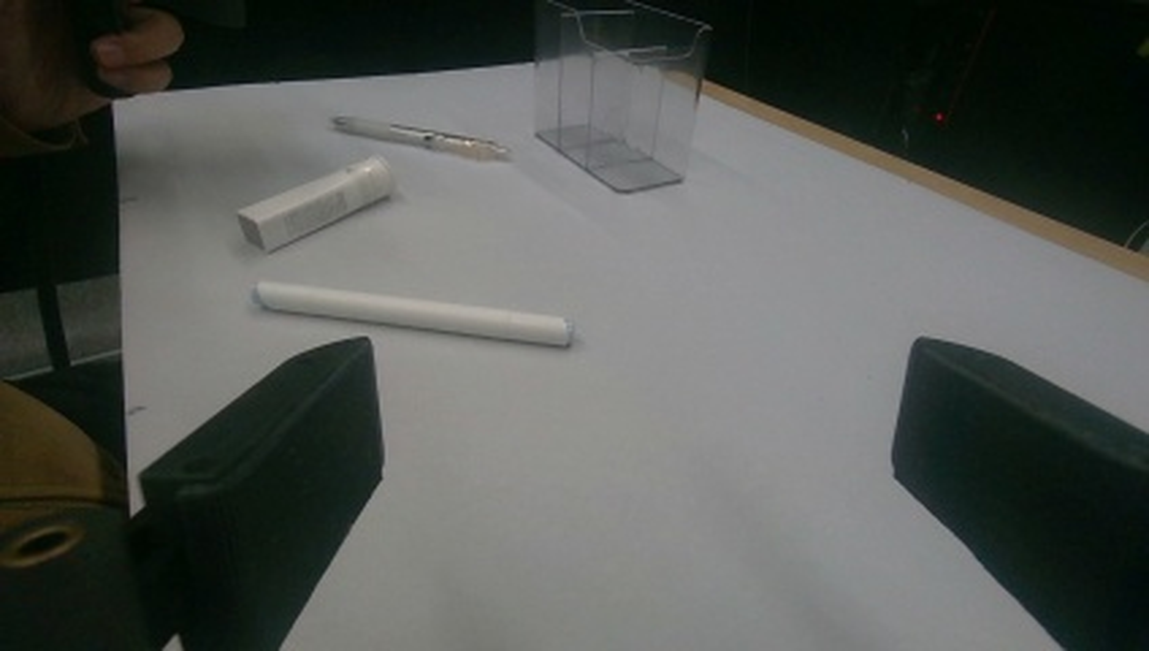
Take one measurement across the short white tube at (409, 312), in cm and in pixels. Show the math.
True span ~ 14.4 cm
Endpoints: (255, 293), (572, 333)
Apparent span = sqrt((572 - 255)**2 + (333 - 293)**2) = 320 px
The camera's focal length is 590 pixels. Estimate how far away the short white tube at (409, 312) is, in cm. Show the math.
Depth = focal length * true span / apparent span = 590 * 14.4 / 320 = 26.6 cm
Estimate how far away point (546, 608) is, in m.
0.17
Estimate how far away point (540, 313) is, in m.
0.28
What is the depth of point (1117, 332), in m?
0.30
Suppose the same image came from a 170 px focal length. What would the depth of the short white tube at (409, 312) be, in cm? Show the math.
Depth = focal length * true span / apparent span = 170 * 14.4 / 320 = 7.7 cm
